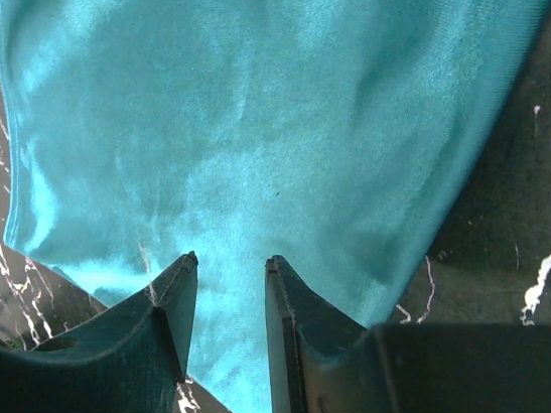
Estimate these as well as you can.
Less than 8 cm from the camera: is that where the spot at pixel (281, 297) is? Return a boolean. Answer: False
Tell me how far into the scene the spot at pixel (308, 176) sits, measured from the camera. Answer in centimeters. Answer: 16.3 cm.
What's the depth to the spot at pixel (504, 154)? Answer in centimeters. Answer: 12.9 cm.
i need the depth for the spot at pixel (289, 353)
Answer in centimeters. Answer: 7.9 cm.
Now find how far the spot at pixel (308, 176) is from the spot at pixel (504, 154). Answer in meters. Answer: 0.063 m.
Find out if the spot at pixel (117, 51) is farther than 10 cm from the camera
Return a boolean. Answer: True
